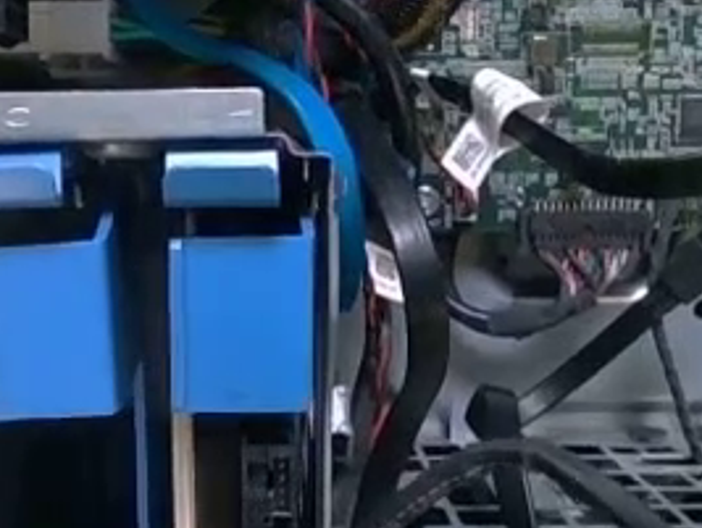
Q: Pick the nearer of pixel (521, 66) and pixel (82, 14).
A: That would be pixel (82, 14).
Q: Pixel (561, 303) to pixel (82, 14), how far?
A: approx 15.2 centimeters
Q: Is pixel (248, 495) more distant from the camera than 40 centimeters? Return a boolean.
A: False
